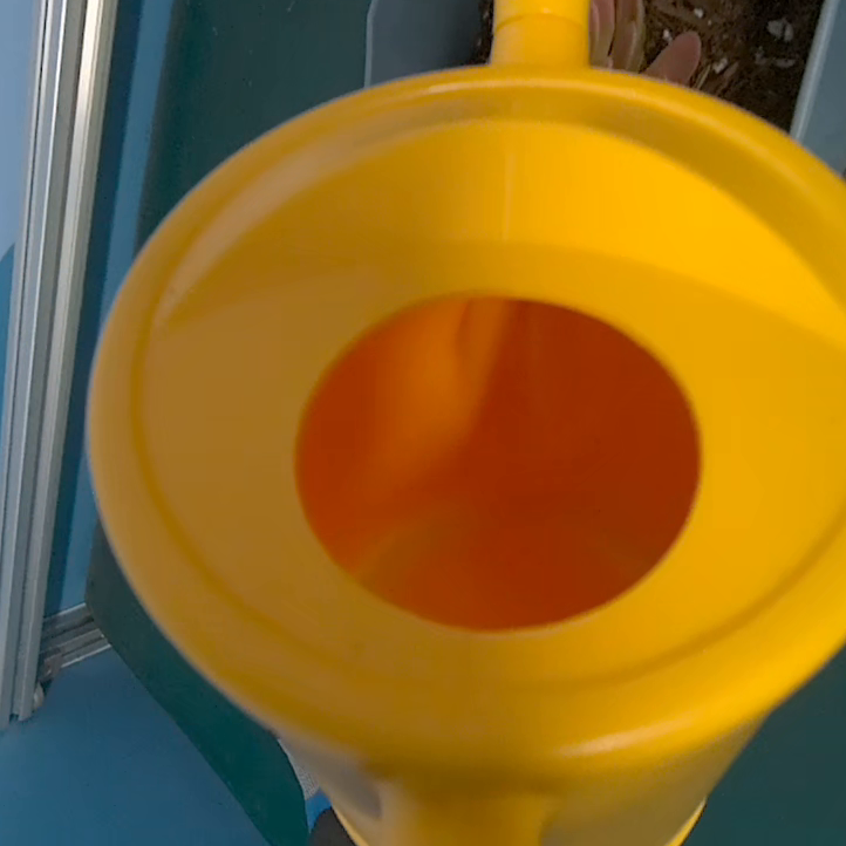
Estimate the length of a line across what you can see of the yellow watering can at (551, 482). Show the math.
Physical size ≈ 8.0 cm
Endpoints: (183, 201), (809, 679)
Apparent size = √((809 - 183)² + (679 - 201)²) = 788 px
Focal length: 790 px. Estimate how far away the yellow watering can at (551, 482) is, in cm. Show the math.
Distance = focal length × physical size / apparent size = 790 × 8.0 / 788 = 8.0 cm
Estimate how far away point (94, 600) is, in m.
0.711
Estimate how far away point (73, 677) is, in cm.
68.0
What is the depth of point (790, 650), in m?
0.065
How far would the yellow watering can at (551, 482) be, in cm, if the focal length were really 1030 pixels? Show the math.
Distance = focal length × physical size / apparent size = 1030 × 8.0 / 788 = 10.5 cm
